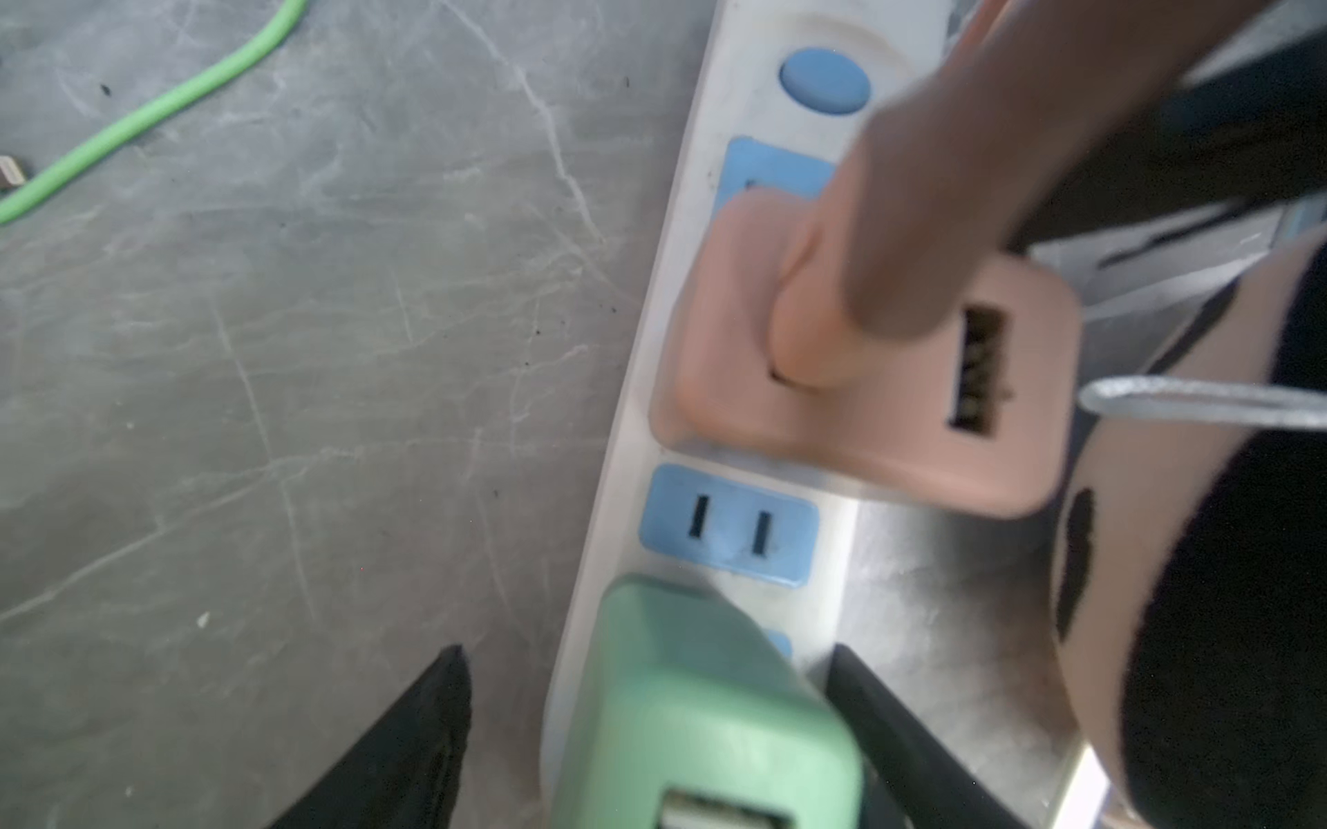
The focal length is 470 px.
Question: False or true: from the camera, it is false that the doll is left of the two-slot socket?
Options: true | false
Answer: true

Question: If a robot sorting these two by position mixed up its rule and ordered them right-to-left instead of left-to-right, which comes first, the two-slot socket or the doll?
Options: the doll | the two-slot socket
Answer: the doll

